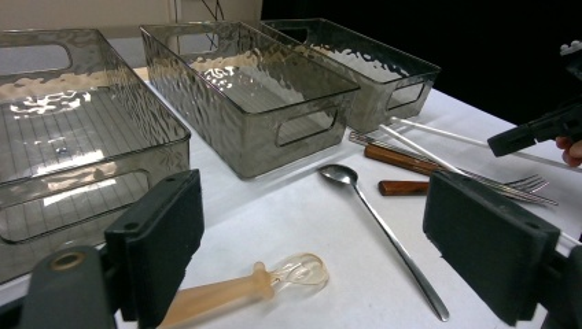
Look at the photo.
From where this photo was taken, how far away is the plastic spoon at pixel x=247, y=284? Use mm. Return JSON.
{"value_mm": 201}

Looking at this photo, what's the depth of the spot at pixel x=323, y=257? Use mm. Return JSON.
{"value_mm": 241}

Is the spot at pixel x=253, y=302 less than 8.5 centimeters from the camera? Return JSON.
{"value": false}

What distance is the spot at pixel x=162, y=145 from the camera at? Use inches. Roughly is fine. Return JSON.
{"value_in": 8}

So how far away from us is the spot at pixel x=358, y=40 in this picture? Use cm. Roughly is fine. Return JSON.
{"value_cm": 53}

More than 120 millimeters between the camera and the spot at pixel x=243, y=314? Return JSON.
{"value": true}

